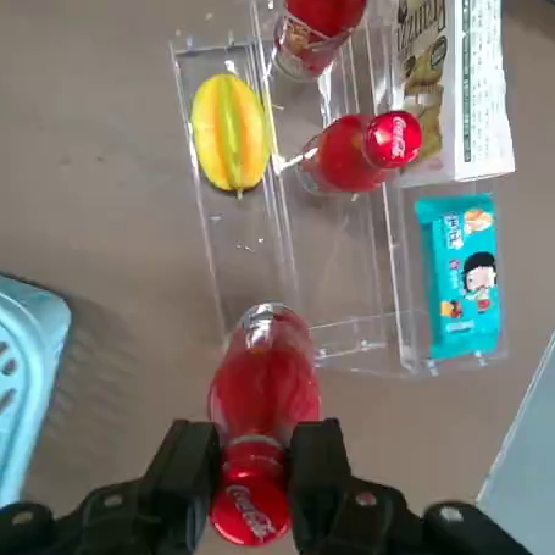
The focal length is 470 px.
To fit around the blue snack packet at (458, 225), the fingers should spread 5.0 cm.
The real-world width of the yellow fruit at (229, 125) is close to 6.8 cm.
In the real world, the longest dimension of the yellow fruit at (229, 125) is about 10.5 cm.
